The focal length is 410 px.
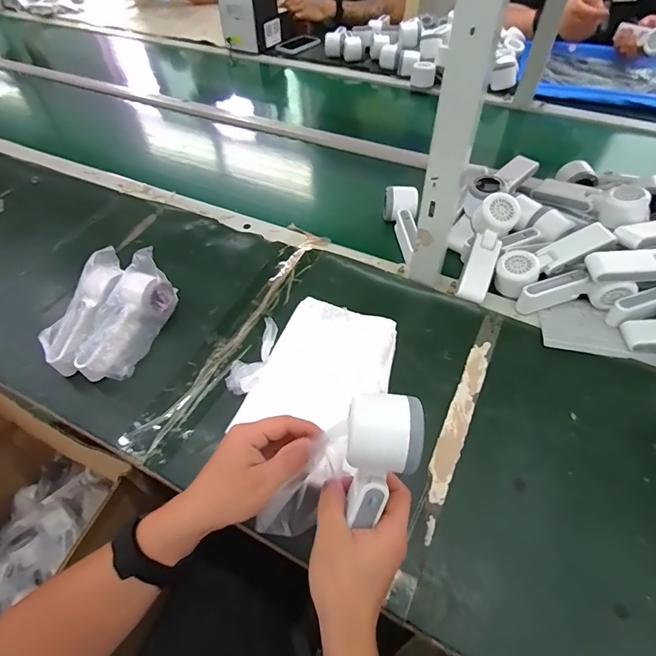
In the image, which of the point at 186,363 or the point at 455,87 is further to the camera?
the point at 186,363

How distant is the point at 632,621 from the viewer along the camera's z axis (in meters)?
0.386

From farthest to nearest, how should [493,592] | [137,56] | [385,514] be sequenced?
[137,56] > [493,592] > [385,514]

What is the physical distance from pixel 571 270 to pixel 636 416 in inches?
8.41

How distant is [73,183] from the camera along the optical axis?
841 millimetres

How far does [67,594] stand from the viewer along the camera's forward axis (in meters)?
0.342

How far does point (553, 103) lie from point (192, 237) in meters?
0.927

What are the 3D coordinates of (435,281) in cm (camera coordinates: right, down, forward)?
(16.3, -7.1, 62.9)

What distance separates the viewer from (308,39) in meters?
1.333

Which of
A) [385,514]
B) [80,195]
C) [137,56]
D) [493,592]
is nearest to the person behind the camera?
[385,514]

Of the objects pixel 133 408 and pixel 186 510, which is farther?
pixel 133 408

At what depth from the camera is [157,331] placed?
57.8cm

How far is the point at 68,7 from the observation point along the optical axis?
154.2cm

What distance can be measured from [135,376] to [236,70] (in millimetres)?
1153

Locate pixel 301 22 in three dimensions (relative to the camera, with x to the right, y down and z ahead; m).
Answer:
(-0.086, -1.000, 1.354)

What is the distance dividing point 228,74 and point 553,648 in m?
1.554

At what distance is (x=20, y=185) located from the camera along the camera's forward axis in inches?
33.34

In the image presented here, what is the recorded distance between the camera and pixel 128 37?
1481 millimetres

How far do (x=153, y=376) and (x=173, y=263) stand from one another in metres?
0.206

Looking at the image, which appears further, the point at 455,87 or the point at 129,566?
the point at 455,87

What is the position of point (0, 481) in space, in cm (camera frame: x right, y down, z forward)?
(-68.9, 32.4, 87.1)

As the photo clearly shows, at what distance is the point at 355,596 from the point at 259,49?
143.6 cm

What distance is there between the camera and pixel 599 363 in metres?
0.539
